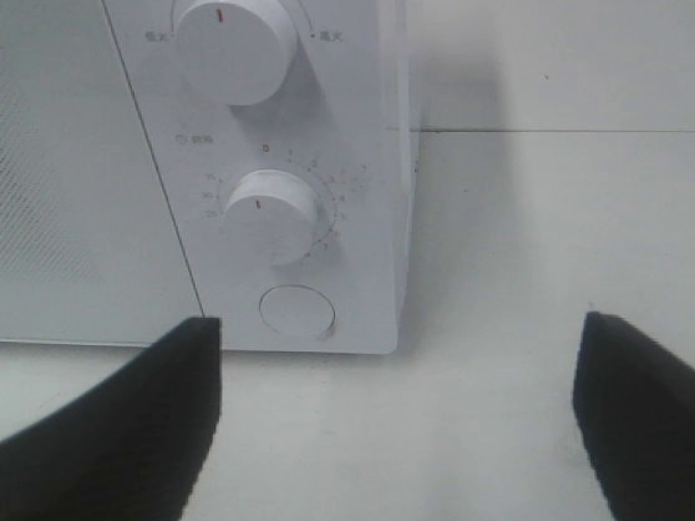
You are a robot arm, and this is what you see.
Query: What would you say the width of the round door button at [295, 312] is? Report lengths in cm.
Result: ~3.6cm
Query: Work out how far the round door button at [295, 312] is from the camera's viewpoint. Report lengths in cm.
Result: ~29.2cm
